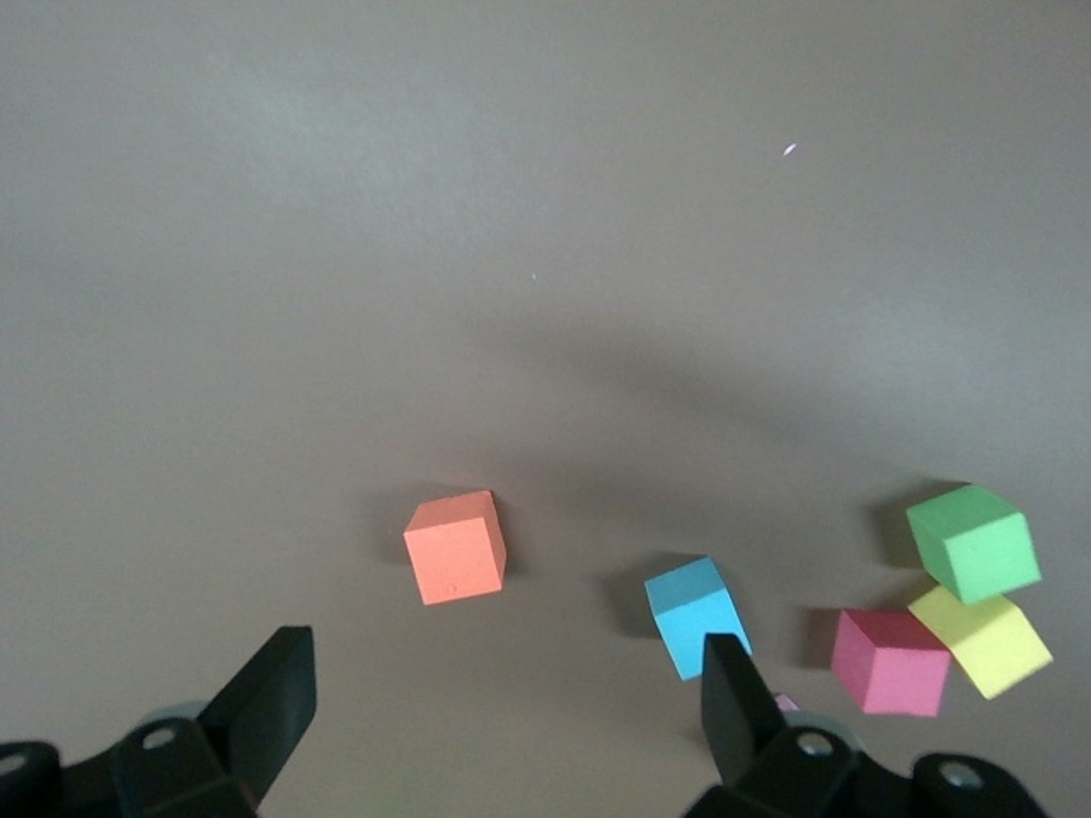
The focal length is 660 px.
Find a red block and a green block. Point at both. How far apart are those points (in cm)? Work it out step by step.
Red block: at (452, 535), depth ≈ 47.8 cm
Green block: at (972, 535), depth ≈ 48.9 cm
Difference across the image ≈ 38.6 cm
Depth difference = 48.9 − 47.8 = 1.1 cm
Total distance = √(difference across the image² + depth difference²) = √(38.6² + 1.1²) = 38.6 cm
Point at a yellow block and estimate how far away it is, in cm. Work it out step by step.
Location: (991, 638)
Edge pixels: (955, 655), (1013, 605)
Size in the image = √((1013 − 955)² + (655 − 605)²) = 77 px
True size ≈ 5.8 cm
Distance from the camera = focal length × true size / size in the image = 660 × 5.8 / 77 = 49.7 cm
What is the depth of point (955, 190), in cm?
48.9
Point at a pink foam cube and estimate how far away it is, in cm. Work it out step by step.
Location: (892, 665)
Edge pixels: (888, 712), (894, 612)
Size in the image = √((894 − 888)² + (712 − 612)²) = 100 px
True size ≈ 8.1 cm
Distance from the camera = focal length × true size / size in the image = 660 × 8.1 / 100 = 53.5 cm
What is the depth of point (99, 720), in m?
0.574
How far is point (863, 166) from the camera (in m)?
0.483
